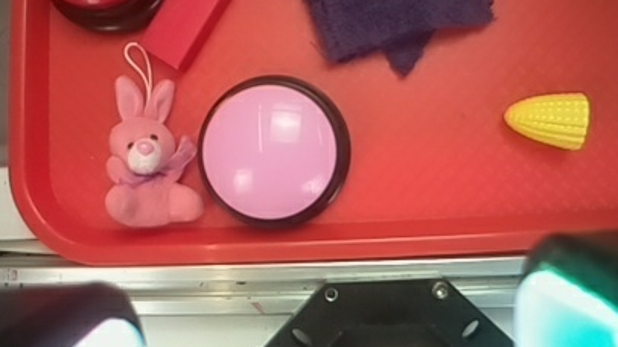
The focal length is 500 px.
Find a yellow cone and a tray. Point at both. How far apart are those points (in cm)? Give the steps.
Yellow cone: at (553, 119), depth: about 27.0 cm
Tray: at (600, 23), depth: about 30.0 cm
Difference in the image plane: about 7.3 cm
Depth difference = 30.0 - 27.0 = 3.0 cm
Straight-line distance = sqrt(difference in the image plane^2 + depth difference^2) = sqrt(7.3^2 + 3.0^2) = 7.9 cm
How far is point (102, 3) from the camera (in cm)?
27.7
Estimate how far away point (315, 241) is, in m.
0.284
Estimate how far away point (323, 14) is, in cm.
29.1
